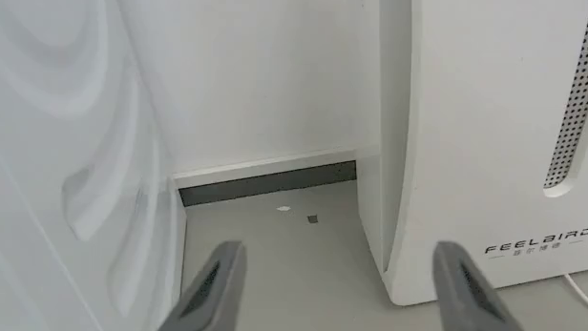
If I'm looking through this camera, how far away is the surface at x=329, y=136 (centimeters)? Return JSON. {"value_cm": 86.5}
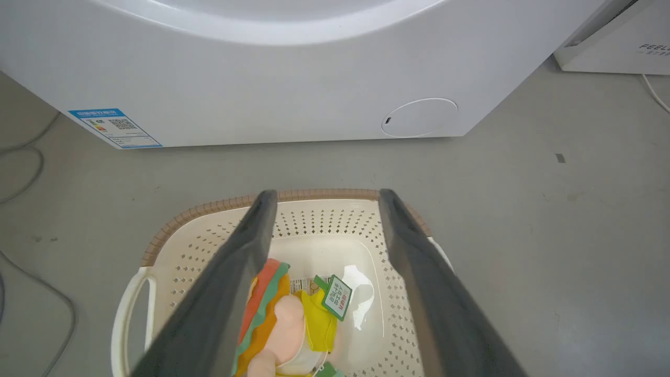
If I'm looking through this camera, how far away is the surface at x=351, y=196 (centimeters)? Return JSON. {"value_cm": 28.5}
